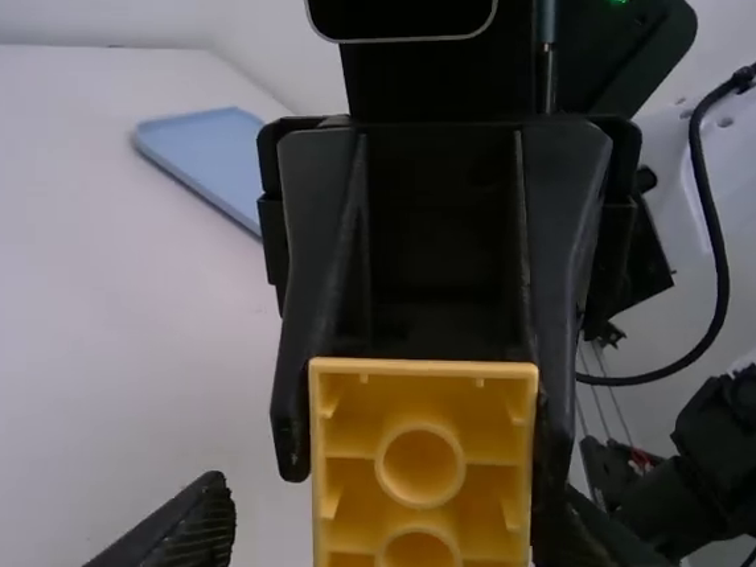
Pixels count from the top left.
in-plane offset from the gripper axis to the yellow block at 422,443: Right: 7 mm, then up: 20 mm.
